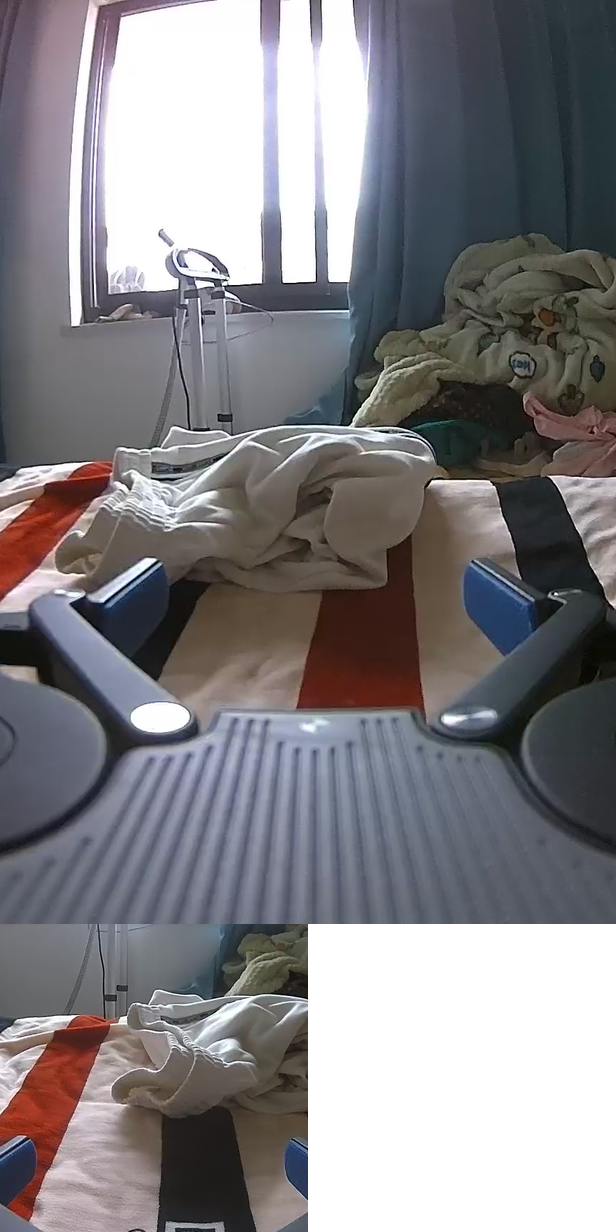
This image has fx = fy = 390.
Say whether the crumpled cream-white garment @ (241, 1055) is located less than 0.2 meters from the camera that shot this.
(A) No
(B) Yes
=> A
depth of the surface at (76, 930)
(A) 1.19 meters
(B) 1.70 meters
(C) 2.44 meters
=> B
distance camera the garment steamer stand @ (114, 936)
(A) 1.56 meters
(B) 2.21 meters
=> A
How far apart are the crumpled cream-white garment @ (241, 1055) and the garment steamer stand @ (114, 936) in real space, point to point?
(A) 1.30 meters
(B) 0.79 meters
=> A
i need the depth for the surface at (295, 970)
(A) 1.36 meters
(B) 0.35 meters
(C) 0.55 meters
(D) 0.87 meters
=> A
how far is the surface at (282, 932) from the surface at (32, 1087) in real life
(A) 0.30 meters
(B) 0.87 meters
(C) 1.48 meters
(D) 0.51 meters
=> C
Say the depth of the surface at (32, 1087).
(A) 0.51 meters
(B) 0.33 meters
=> A
